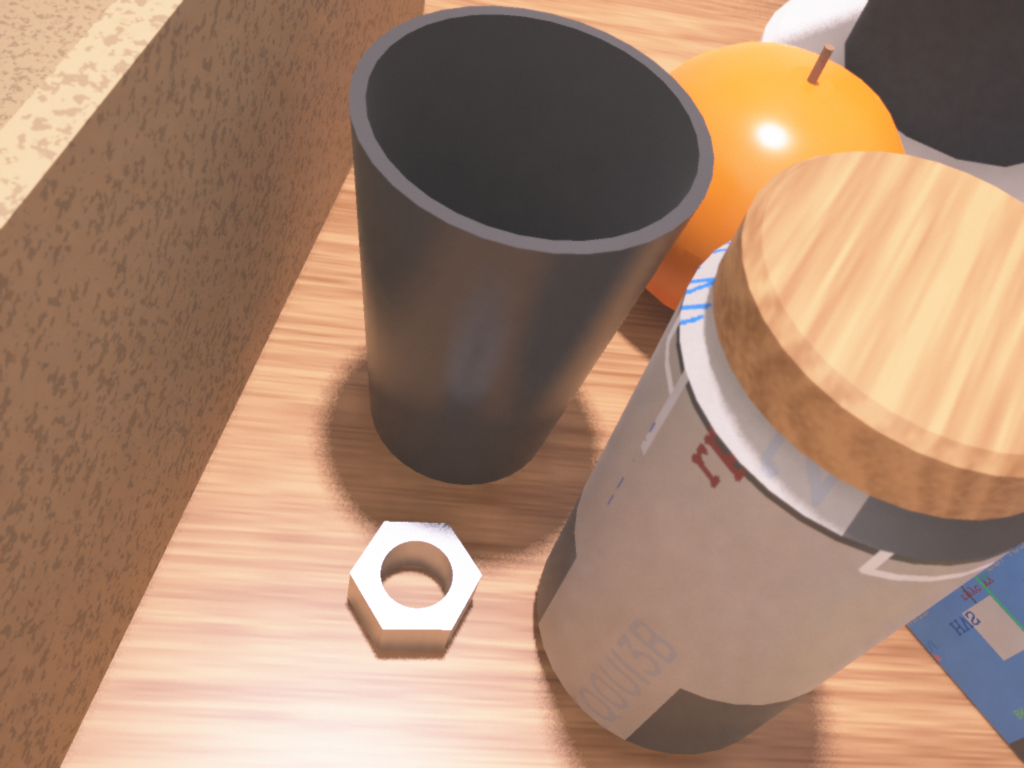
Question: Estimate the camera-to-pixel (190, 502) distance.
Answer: 22.3 cm

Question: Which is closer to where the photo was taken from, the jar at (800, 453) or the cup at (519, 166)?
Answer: the jar

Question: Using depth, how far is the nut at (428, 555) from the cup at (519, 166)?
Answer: 9.5 cm

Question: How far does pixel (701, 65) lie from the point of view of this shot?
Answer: 25.0 cm

